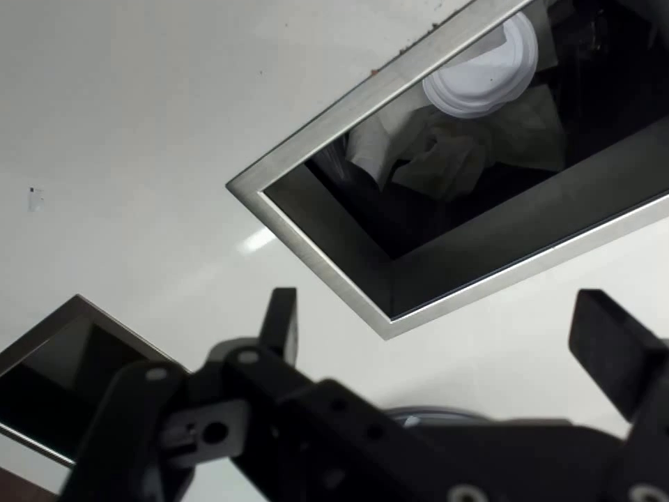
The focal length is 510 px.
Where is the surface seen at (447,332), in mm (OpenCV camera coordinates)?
(96, 69, 433)

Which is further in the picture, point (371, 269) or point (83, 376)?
point (83, 376)

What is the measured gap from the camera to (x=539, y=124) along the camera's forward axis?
1.548ft

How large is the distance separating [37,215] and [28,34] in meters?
0.142

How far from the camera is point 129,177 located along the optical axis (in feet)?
1.161

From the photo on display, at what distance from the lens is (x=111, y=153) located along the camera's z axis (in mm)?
342

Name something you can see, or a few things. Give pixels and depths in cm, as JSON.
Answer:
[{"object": "white round lid", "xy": [480, 76], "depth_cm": 44.6}]

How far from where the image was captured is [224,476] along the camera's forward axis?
0.655 m

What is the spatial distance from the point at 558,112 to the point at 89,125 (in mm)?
390

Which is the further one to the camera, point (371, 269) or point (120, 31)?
point (371, 269)

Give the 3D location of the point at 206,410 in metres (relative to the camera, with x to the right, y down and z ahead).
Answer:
(-0.028, 0.035, 0.111)

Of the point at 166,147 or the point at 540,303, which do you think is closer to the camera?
the point at 166,147

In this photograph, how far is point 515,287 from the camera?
0.392m

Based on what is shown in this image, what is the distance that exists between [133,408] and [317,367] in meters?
0.393

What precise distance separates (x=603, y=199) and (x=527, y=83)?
0.148m

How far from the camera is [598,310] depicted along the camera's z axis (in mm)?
144

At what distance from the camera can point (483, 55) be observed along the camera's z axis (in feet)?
1.428

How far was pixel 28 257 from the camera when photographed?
0.417 m
